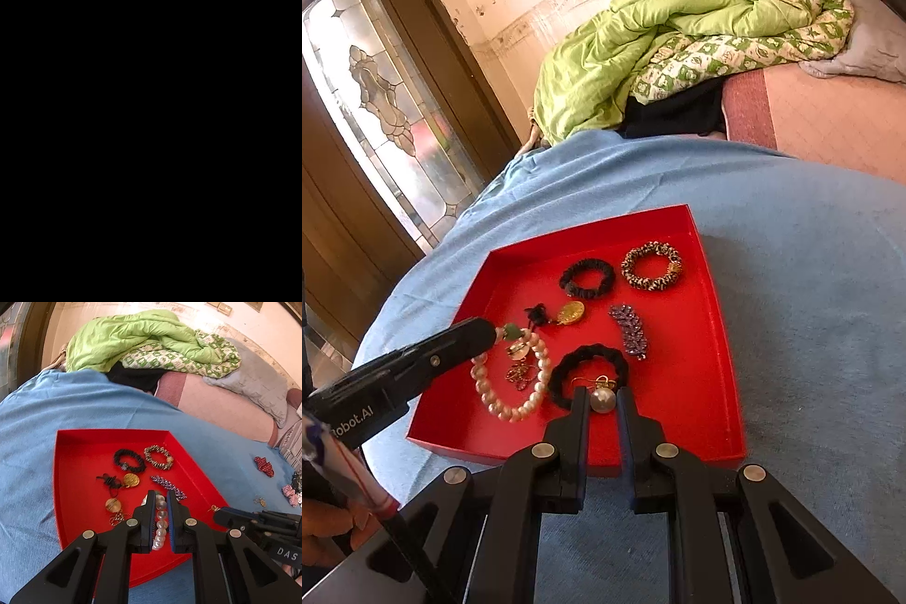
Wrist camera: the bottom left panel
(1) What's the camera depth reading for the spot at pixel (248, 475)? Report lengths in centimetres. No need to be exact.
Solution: 35 centimeters
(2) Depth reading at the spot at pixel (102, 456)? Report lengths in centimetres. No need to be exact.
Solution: 24 centimeters
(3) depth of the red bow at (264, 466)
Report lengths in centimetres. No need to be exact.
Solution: 39 centimeters
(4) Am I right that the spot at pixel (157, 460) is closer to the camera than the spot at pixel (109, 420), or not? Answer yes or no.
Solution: yes
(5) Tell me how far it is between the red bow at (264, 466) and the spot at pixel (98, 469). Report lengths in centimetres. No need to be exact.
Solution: 52 centimeters
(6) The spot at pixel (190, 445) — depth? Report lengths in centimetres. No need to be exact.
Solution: 37 centimeters
